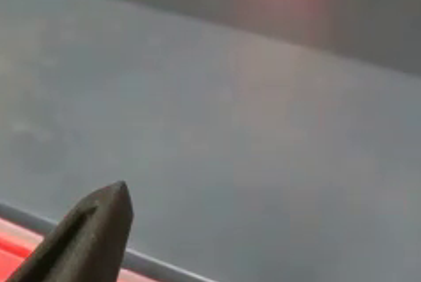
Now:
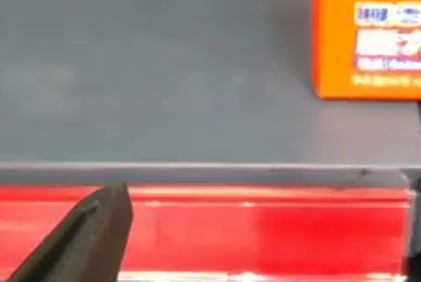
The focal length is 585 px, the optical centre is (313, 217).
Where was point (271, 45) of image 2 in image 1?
out of view
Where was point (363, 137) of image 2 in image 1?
out of view
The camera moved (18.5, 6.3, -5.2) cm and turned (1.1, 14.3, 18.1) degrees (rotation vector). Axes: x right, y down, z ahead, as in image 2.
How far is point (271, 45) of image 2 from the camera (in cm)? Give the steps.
Same point in image 1: out of view, so can't triangulate
Depth ≈ 27.6 cm
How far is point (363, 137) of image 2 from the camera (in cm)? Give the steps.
Same point in image 1: out of view, so can't triangulate
Depth ≈ 23.7 cm
